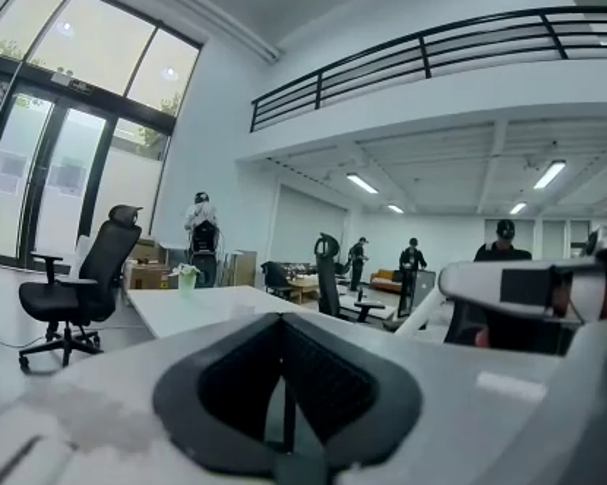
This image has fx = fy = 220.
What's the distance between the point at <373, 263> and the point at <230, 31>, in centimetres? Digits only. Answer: 671.8
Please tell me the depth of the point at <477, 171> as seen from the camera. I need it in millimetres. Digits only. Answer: 3230
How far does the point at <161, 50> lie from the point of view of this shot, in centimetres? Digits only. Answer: 238.7
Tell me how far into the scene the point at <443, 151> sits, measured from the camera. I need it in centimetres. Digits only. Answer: 282.6
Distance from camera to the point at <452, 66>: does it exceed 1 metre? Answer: Yes
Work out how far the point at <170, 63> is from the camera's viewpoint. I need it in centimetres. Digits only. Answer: 257.7
